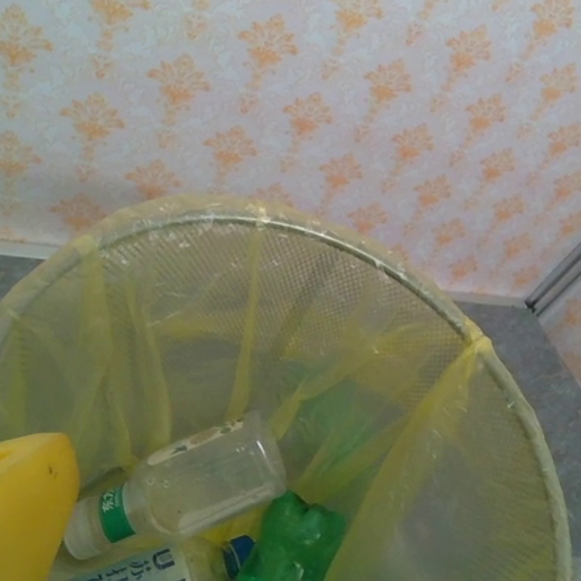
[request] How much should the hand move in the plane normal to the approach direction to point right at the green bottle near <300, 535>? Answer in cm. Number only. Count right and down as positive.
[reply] (-1.8, 26.1)
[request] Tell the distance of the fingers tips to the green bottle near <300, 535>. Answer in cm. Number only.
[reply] 31.6
